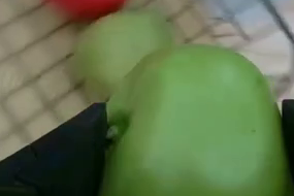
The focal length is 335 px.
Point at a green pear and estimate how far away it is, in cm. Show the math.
Pixel: (194, 145)
Edge pixels: (113, 143), (283, 143)
Size in pixels = 283 − 113 = 170 px
True size ≈ 4.8 cm
Depth = focal length × true size / size in pixels = 335 × 4.8 / 170 = 9.5 cm
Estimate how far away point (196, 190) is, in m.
0.083
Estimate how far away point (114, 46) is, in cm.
23.5
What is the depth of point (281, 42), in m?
0.405
